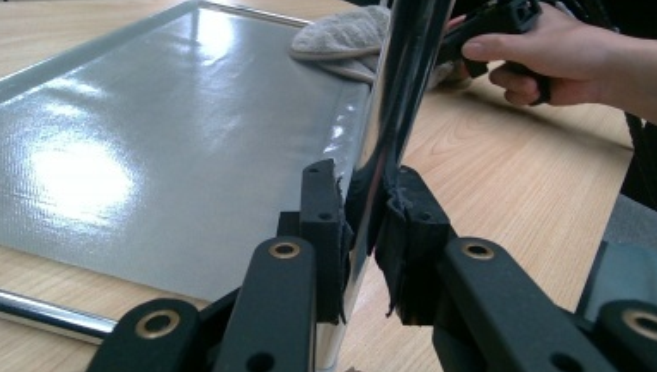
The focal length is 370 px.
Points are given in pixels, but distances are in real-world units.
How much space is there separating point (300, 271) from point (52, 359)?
0.433 feet

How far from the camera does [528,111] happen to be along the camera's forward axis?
1.381ft

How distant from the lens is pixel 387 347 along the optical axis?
0.552ft

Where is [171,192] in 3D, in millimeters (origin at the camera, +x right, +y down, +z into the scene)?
(-94, 4, 221)

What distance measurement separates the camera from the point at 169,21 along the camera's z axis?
17.78 inches

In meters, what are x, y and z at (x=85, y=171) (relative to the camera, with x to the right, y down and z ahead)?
(-0.147, -0.009, 0.221)

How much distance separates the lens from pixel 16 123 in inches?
9.66

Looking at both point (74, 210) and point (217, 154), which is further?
point (217, 154)

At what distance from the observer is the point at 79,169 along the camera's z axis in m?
0.22

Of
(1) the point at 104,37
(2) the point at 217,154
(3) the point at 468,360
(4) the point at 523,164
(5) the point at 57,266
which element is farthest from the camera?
(1) the point at 104,37

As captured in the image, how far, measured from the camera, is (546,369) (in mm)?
50

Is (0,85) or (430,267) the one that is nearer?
(430,267)

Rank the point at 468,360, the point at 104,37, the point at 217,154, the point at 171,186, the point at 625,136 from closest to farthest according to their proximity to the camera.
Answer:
the point at 468,360 < the point at 171,186 < the point at 217,154 < the point at 104,37 < the point at 625,136

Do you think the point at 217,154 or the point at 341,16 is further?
the point at 341,16

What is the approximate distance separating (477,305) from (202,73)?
1.143 feet

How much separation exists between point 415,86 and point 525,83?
13.27 inches

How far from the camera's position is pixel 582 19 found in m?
0.35

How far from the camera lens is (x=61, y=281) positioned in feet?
0.54

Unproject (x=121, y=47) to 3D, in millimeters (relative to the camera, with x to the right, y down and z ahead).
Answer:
(-209, -140, 369)

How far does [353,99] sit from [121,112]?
0.663 ft

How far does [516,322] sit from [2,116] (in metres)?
0.33

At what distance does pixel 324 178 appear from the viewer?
9.8 cm

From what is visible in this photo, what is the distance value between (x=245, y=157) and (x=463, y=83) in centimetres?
31.2
